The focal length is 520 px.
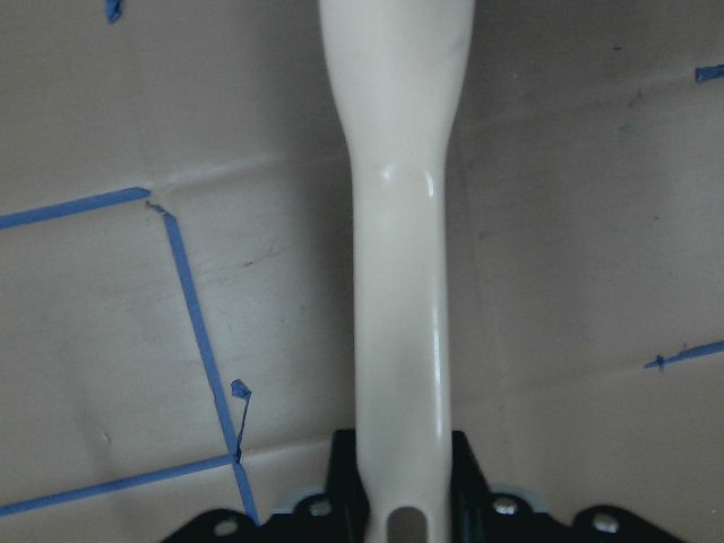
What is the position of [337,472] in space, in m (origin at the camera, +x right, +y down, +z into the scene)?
(-0.007, 0.050, 0.132)

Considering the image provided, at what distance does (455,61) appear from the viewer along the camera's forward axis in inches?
4.70

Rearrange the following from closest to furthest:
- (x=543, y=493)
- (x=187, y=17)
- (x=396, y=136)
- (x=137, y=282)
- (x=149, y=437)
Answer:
(x=396, y=136), (x=187, y=17), (x=137, y=282), (x=149, y=437), (x=543, y=493)

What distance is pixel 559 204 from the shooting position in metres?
0.428

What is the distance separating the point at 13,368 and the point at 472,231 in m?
0.392

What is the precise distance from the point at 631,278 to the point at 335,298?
0.252m

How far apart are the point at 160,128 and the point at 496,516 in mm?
376

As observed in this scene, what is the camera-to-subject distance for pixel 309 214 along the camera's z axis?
41.7 centimetres

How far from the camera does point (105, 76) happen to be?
387 millimetres

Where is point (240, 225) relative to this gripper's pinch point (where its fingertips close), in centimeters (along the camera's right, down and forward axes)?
(-11.1, -9.6, 25.6)

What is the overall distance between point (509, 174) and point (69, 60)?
0.343m

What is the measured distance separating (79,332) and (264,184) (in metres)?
0.193

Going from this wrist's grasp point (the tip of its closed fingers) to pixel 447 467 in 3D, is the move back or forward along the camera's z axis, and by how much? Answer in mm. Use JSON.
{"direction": "back", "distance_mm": 35}

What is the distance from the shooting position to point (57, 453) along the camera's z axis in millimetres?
447

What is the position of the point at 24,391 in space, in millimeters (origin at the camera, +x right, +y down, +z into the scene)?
(-282, 98, 434)

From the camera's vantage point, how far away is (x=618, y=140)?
16.53 inches

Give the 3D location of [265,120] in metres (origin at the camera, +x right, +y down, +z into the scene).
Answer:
(-0.076, -0.117, 0.400)

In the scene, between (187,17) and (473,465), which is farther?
(187,17)

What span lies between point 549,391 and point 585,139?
0.709 feet

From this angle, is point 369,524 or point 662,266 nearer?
point 369,524

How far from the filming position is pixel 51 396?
1.430ft

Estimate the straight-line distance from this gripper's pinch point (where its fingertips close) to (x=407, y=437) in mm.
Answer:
44

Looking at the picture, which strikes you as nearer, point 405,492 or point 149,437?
point 405,492

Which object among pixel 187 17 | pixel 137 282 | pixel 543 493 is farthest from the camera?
pixel 543 493

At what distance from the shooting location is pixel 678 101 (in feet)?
1.365

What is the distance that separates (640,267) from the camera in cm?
44.4

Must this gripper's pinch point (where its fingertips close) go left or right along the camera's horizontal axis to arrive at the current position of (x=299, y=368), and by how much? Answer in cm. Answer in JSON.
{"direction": "left", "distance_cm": 6.8}
